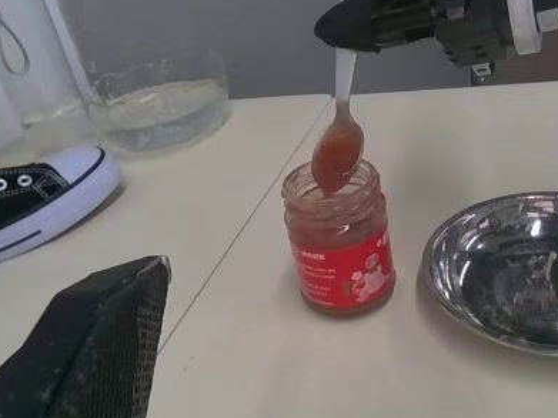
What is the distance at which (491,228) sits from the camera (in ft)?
1.094

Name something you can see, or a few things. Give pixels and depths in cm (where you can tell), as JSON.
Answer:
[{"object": "spoon", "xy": [343, 93], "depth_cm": 30.0}, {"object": "small glass jar", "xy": [340, 237]}]

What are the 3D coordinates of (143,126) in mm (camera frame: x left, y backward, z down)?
(133, -565, -81)

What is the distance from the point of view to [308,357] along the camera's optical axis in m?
0.300

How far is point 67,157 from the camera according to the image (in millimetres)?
494

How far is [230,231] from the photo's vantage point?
428 millimetres

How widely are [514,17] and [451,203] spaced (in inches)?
6.93

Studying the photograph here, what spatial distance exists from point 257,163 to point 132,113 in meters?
0.136

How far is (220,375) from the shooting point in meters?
0.303

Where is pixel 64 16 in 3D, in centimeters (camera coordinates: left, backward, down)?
(28.9, -78.2, -26.2)

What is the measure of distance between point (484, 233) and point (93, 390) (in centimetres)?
30.3

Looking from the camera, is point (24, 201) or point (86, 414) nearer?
point (86, 414)

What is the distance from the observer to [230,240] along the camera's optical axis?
0.418m

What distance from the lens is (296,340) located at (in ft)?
1.030

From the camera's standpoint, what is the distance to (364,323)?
1.027 feet

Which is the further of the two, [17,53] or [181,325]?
[17,53]

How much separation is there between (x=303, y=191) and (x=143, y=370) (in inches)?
8.70

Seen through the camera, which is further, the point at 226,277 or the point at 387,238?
the point at 226,277
